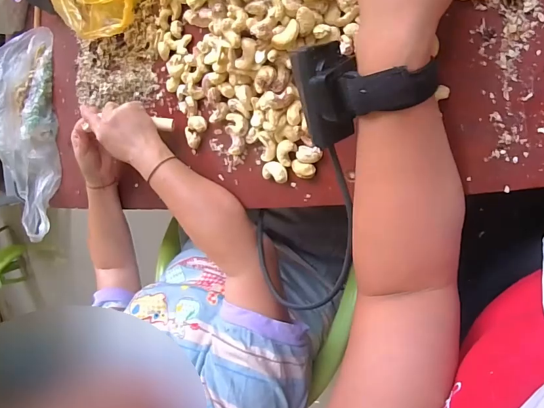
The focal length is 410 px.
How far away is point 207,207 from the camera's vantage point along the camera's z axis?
0.39 m

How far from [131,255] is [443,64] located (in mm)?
493

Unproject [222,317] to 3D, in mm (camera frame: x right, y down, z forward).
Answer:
(-55, 117, 406)

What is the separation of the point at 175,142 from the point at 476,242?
0.33m

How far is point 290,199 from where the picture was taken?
37.3 cm

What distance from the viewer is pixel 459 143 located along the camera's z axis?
0.897 ft

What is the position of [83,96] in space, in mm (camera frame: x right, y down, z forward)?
(-293, -141, 548)

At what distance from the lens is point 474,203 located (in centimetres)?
36.3

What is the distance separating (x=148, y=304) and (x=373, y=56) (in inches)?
16.70

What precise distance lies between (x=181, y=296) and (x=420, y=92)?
0.39 meters

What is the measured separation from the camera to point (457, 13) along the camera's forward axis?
0.24 m

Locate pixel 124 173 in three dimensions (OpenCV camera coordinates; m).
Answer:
(-0.209, -0.033, 0.540)

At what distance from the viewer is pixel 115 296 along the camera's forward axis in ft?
1.82

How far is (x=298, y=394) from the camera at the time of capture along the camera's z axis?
41.0 centimetres

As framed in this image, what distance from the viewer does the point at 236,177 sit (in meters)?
0.41

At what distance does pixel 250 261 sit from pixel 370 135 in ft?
0.64

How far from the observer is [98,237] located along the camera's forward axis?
54.0 cm
